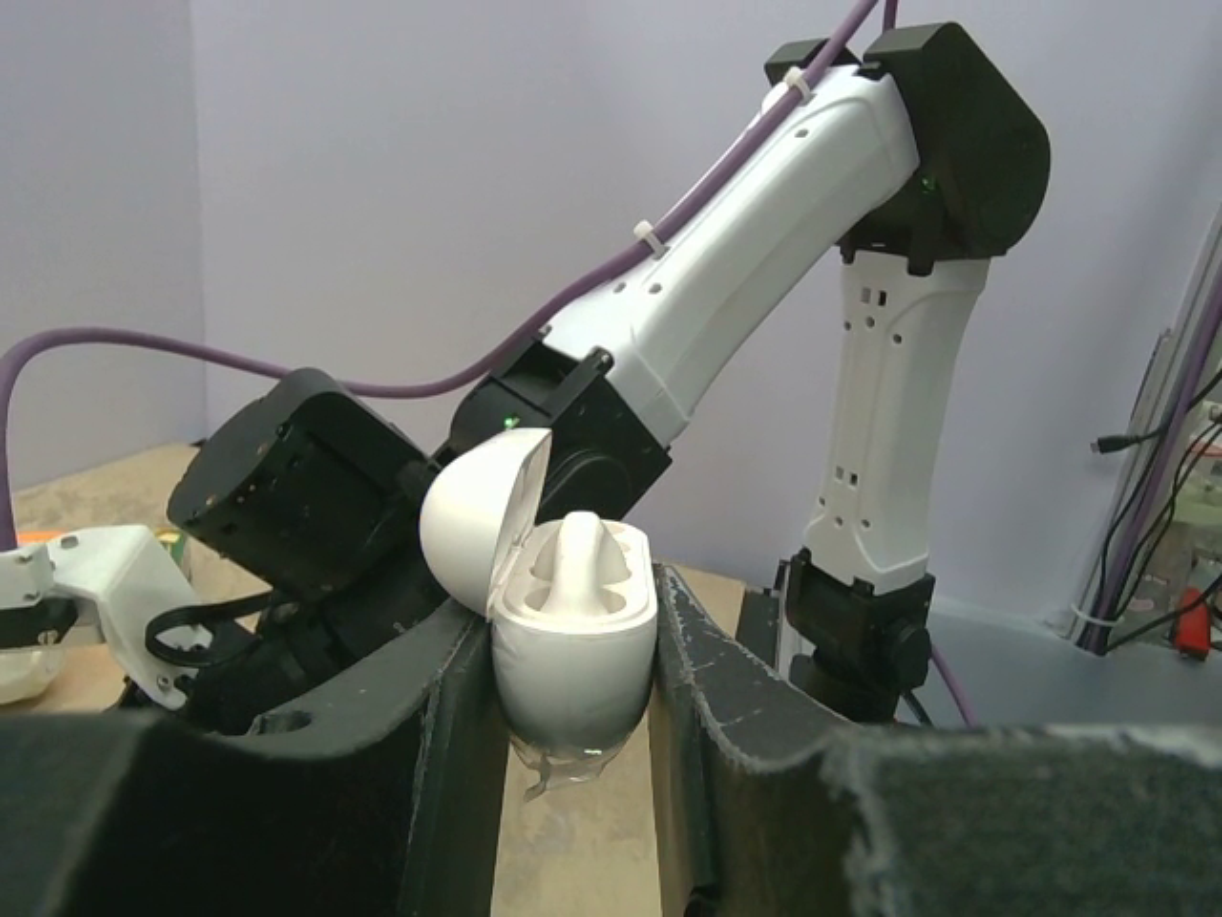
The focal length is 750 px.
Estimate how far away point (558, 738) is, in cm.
10.3
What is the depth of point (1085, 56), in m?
0.611
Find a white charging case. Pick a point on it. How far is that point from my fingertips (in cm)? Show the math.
Where the fingertips would meet: pixel (581, 587), depth ≈ 14.8 cm
White charging case: pixel (566, 597), depth ≈ 10.5 cm
Forward = object depth − fingertip depth = 10.5 − 14.8 = -4.3 cm
Right of the fingertips ≈ 0.0 cm
Down from the fingertips ≈ -0.6 cm
Straight-line distance = √(forward² + right² + down²) = √((-4.3)² + 0.0² + (-0.6)²) = 4.3 cm
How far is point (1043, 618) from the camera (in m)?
0.746
